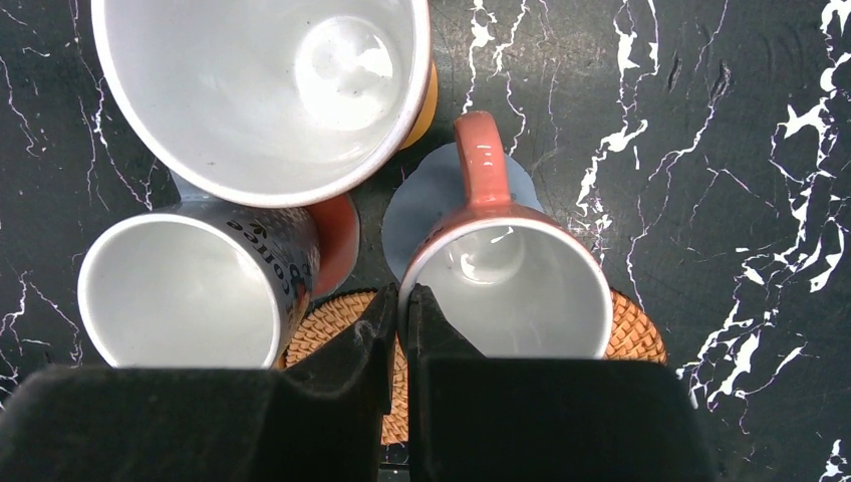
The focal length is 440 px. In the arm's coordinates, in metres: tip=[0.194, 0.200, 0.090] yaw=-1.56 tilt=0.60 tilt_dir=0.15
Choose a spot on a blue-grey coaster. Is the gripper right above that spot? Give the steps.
Blue-grey coaster: pixel (430, 193)
Where the gripper would land: (422, 239)
Offset right in the image ≈ 0.003 m
Offset up in the image ≈ 0.023 m
Image right, in the arm's axes = (cos(yaw), sin(yaw)) = (cos(-1.56), sin(-1.56)) = (0.011, -1.000)
Image up, in the arm's axes = (-sin(yaw), cos(yaw)) = (1.000, 0.011)
Move = offset right × image right + offset up × image up = 0.003 × (0.011, -1.000) + 0.023 × (1.000, 0.011) = (0.023, -0.003) m
Goal = tip + move = (0.194, 0.200) + (0.023, -0.003) = (0.217, 0.197) m
Length of the move = √(0.023² + (-0.003)²) = 0.023 m
Lined up (within 0.02 m)? 0.023 ≥ 0.02, so no
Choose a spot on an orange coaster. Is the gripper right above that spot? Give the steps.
Orange coaster: pixel (636, 343)
Where the gripper would land: (422, 239)
Offset right in the image ≈ 0.113 m
Offset up in the image ≈ -0.055 m
Image right, in the arm's axes = (cos(yaw), sin(yaw)) = (cos(-1.56), sin(-1.56)) = (0.011, -1.000)
Image up, in the arm's axes = (-sin(yaw), cos(yaw)) = (1.000, 0.011)
Move = offset right × image right + offset up × image up = 0.113 × (0.011, -1.000) + (-0.055) × (1.000, 0.011) = (-0.054, -0.114) m
Goal = tip + move = (0.194, 0.200) + (-0.054, -0.114) = (0.140, 0.086) m
Length of the move = √((-0.054)² + (-0.114)²) = 0.126 m
Lined up (within 0.02 m)? 0.126 ≥ 0.02, so no
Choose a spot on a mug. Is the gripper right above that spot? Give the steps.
Mug: pixel (267, 89)
Where the gripper would land: (422, 239)
Offset right in the image ≈ -0.054 m
Offset up in the image ≈ 0.070 m
Image right, in the arm's axes = (cos(yaw), sin(yaw)) = (cos(-1.56), sin(-1.56)) = (0.011, -1.000)
Image up, in the arm's axes = (-sin(yaw), cos(yaw)) = (1.000, 0.011)
Move = offset right × image right + offset up × image up = -0.054 × (0.011, -1.000) + 0.070 × (1.000, 0.011) = (0.069, 0.055) m
Goal = tip + move = (0.194, 0.200) + (0.069, 0.055) = (0.263, 0.255) m
Length of the move = √(0.069² + 0.055²) = 0.088 m
Lined up (within 0.02 m)? 0.088 ≥ 0.02, so no
